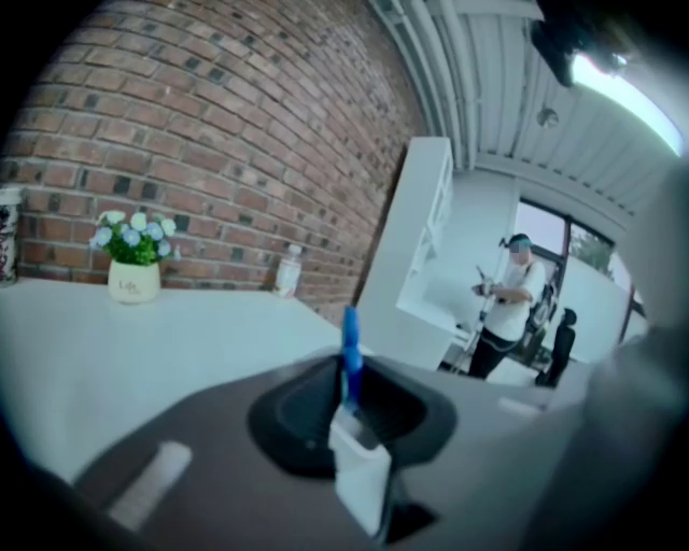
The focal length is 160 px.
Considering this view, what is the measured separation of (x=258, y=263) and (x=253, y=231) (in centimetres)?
10.8

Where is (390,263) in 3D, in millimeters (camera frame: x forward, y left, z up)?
(958, -266, 83)

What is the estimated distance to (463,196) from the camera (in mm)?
1693

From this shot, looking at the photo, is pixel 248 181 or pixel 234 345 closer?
pixel 234 345

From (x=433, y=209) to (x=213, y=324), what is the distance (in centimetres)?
109.6

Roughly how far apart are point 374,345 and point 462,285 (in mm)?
1413

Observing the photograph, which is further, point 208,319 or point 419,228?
point 419,228

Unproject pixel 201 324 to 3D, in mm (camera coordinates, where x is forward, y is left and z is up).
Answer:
(252, 286, -95)

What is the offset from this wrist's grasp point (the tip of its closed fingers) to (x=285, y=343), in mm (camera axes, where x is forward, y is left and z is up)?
(199, 132, -85)

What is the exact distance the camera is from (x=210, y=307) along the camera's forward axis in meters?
0.32

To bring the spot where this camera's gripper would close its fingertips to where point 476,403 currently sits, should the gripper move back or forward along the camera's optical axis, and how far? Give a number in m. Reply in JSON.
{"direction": "back", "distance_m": 0.069}

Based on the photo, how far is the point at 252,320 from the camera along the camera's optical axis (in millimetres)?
345

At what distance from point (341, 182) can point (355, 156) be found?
16.2cm

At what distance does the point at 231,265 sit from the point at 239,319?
205 millimetres

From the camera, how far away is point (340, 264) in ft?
2.85

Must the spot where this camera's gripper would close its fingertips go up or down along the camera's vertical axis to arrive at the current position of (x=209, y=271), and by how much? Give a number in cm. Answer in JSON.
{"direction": "up", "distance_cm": 6.8}

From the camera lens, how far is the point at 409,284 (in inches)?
43.43

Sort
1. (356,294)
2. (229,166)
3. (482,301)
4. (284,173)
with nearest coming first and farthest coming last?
1. (229,166)
2. (284,173)
3. (356,294)
4. (482,301)

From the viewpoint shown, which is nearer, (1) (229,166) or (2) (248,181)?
(1) (229,166)

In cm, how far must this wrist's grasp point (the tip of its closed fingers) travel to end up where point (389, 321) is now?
89.4

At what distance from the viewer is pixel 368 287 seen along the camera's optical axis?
102.8 centimetres

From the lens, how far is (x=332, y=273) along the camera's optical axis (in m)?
0.84

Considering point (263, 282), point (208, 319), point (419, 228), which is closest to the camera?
point (208, 319)

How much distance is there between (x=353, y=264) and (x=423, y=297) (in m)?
1.32

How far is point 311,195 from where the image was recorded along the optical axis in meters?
0.58

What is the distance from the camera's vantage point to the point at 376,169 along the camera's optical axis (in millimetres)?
819

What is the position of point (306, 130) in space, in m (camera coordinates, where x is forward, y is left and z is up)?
(0.446, 0.140, 0.514)
